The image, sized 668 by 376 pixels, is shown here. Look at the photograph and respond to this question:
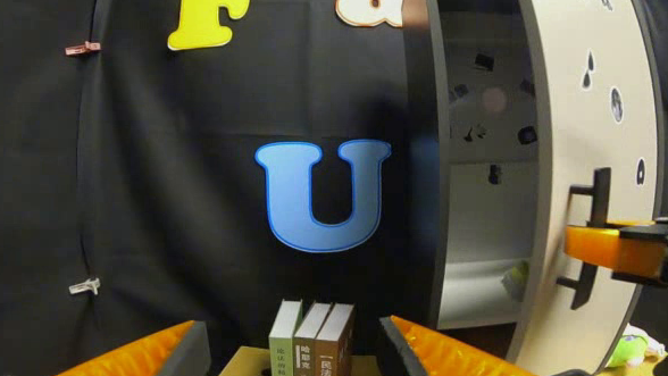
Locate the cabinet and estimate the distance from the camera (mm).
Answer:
(476, 136), 751 mm

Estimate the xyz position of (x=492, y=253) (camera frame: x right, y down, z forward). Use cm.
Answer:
(36.1, 17.5, 76.2)

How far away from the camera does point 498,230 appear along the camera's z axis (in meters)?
0.756

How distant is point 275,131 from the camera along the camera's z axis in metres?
0.858

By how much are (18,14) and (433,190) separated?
91.0 cm

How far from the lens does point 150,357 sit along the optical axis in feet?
0.366

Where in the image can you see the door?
[578,125]

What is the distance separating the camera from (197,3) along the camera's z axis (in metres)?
0.798

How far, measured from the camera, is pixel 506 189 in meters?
0.749

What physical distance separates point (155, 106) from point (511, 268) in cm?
90.8

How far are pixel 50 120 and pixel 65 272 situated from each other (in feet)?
1.359

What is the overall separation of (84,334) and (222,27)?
38.90 inches

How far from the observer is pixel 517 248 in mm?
755

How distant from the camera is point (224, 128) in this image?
2.774ft

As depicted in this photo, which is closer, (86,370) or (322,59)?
(86,370)

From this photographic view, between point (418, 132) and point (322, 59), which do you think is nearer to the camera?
point (418, 132)

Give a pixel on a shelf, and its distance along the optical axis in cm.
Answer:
(482, 297), 57.0 cm

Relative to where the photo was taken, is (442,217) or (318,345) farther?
(318,345)

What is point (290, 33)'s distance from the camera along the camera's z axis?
83.7 centimetres

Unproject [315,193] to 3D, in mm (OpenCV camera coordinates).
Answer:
(-45, 16, 884)
